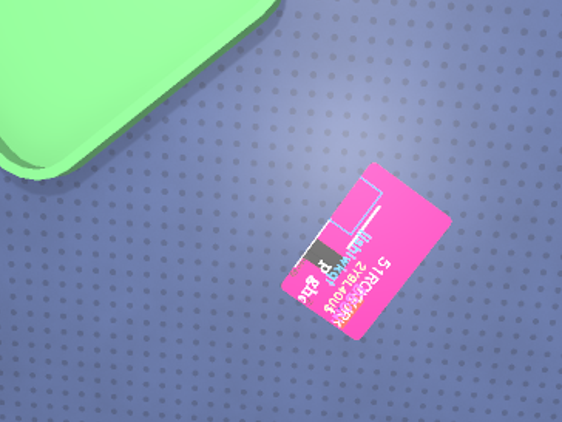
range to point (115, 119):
27.3 cm
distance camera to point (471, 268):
27.7 cm
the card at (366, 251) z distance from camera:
28.2 cm
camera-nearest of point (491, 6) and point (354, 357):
Point (491, 6)
